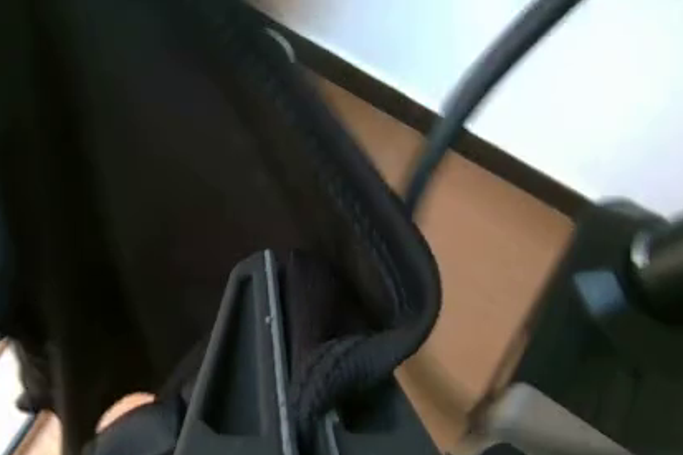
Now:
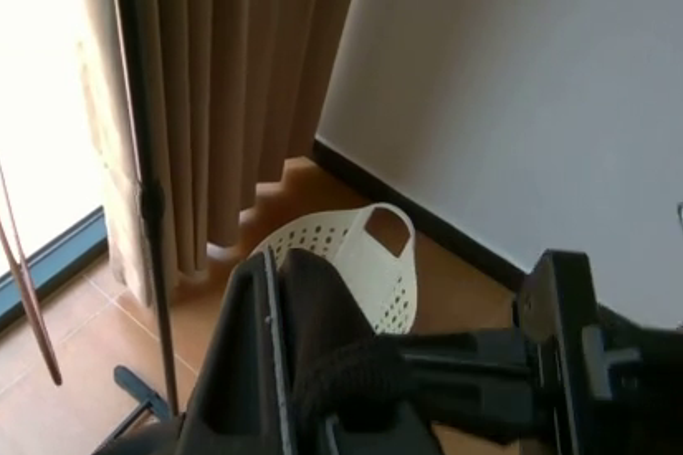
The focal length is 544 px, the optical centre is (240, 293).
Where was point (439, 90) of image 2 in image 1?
out of view
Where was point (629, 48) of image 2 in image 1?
out of view
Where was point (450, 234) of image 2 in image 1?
[346, 67]
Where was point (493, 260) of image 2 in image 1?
[391, 93]
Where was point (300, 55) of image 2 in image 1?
out of view
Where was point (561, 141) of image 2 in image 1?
out of view
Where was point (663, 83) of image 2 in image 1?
out of view
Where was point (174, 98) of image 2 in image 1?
out of view
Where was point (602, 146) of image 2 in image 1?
out of view
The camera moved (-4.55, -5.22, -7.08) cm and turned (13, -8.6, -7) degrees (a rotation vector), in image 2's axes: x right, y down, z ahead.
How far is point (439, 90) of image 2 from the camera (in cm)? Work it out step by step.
Same point in image 1: out of view, so can't triangulate
Estimated depth ≈ 140.7 cm
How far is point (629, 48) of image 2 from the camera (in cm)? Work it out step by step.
Same point in image 1: out of view, so can't triangulate
Estimated depth ≈ 108.9 cm
